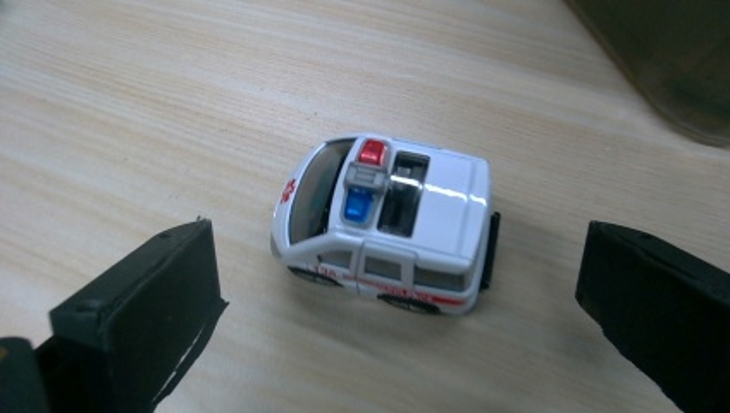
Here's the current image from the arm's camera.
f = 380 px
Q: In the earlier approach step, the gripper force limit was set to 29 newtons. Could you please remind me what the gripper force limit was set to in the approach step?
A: The gripper force limit was set to 29 newtons.
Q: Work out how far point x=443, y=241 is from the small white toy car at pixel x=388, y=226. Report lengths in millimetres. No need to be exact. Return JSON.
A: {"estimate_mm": 14}
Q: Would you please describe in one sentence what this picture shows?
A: A small white toy ambulance sits on a pale wood-grain surface between two black gripper jaws, with part of a dark object visible in the top right corner.
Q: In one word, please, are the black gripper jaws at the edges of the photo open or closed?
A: Open
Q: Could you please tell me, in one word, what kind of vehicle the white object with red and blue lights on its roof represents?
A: Ambulance
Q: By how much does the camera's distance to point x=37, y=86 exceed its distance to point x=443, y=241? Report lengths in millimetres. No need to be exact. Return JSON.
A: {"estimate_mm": 69}
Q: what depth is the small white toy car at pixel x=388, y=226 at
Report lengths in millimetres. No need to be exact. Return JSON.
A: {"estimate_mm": 93}
